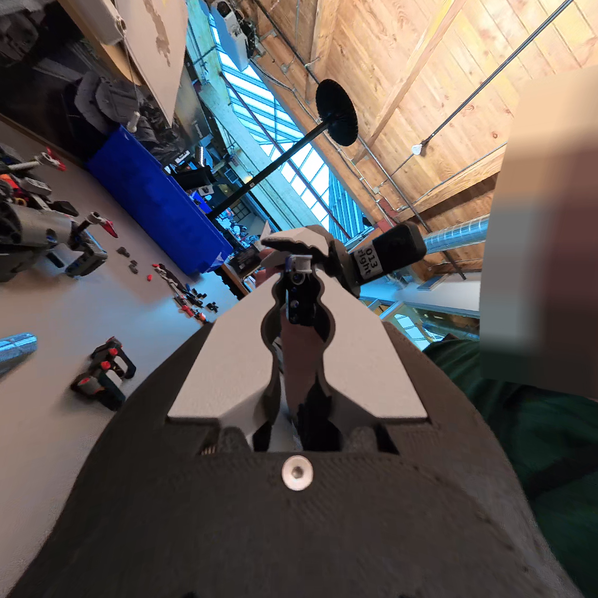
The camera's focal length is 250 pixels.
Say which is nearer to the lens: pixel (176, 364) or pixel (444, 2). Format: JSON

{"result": "pixel (176, 364)"}

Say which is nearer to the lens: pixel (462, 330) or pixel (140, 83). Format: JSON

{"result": "pixel (140, 83)"}

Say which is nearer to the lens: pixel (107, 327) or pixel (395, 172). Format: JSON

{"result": "pixel (107, 327)"}

